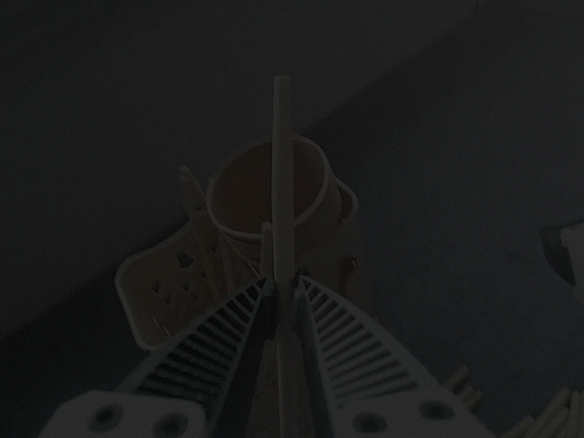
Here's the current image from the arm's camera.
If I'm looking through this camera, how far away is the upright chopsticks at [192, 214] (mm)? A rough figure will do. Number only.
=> 270
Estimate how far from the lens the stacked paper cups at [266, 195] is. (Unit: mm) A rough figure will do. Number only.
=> 284
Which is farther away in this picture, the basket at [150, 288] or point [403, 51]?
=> point [403, 51]
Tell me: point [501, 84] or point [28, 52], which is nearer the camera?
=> point [28, 52]
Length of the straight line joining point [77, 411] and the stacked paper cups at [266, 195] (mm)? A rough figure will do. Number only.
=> 217
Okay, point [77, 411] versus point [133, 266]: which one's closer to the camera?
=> point [77, 411]
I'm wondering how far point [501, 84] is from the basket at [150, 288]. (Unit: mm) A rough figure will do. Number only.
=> 480
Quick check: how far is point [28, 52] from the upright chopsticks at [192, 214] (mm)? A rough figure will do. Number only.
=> 211
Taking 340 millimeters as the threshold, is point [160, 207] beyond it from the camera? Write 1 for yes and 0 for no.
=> 1
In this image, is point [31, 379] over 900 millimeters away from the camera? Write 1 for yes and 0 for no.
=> 0
